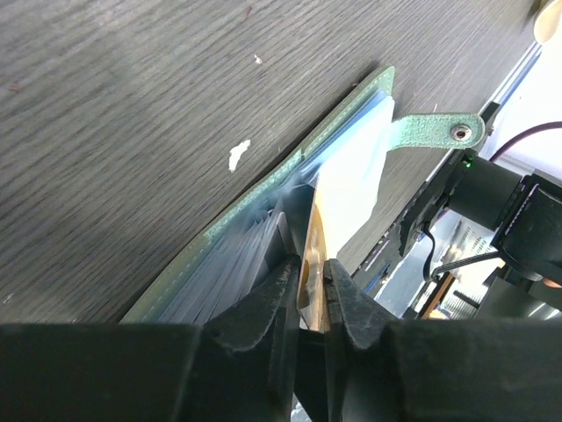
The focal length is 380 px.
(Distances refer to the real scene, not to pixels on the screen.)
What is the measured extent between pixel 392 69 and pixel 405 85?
35 mm

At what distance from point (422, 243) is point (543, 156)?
34.0 centimetres

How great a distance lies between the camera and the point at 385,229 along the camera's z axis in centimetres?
30.7

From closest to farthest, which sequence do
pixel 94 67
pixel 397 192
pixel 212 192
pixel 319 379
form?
1. pixel 94 67
2. pixel 212 192
3. pixel 319 379
4. pixel 397 192

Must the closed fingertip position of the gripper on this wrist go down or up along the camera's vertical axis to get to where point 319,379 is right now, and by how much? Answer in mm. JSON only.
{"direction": "down", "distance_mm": 41}

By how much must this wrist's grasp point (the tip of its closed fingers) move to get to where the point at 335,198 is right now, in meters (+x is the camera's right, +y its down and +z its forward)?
(0.013, -0.024, 0.018)

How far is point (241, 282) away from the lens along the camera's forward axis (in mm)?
129

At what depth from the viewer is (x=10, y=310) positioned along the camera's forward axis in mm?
82

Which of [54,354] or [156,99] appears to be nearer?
[54,354]

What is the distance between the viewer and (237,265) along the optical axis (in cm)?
12.8

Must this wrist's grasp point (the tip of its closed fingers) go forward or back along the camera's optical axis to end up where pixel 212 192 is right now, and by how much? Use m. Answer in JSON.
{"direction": "back", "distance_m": 0.036}

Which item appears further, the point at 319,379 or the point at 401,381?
the point at 319,379

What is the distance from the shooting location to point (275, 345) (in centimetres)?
7.7

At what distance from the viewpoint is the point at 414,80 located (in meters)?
0.193

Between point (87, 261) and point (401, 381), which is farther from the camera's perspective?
point (87, 261)

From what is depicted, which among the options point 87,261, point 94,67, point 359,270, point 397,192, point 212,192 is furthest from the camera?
point 359,270

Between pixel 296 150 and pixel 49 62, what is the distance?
8.1 cm

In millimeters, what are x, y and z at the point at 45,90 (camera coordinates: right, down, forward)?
(-39, -20, 66)

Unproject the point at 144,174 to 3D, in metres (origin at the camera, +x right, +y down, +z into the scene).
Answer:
(-0.031, -0.008, 0.090)

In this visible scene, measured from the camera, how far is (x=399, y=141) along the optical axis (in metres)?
0.194

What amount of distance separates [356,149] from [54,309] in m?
0.118

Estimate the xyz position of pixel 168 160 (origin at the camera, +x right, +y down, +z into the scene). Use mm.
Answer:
(-27, -12, 94)

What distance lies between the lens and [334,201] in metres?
0.167

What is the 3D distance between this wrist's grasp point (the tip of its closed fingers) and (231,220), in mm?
40

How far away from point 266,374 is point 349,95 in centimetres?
10.9

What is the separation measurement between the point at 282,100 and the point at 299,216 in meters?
0.043

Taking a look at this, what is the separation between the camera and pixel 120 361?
0.033 metres
